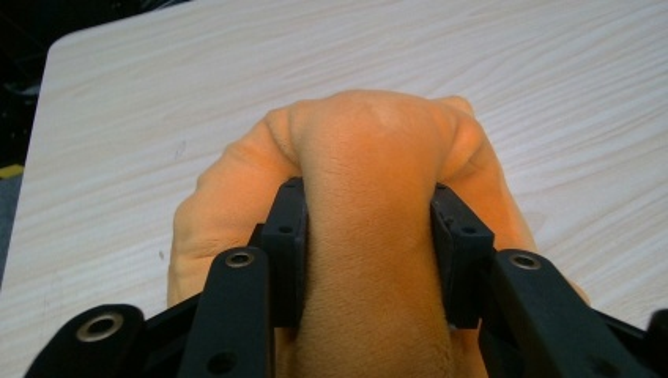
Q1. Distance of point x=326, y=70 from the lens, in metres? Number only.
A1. 0.282

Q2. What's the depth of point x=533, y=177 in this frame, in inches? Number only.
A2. 8.2

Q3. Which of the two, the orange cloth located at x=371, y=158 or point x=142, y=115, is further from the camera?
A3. point x=142, y=115

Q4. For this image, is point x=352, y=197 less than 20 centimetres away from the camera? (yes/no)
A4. Yes.

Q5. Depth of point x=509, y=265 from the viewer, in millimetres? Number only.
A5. 69

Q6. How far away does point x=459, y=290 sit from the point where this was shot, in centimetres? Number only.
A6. 7.9

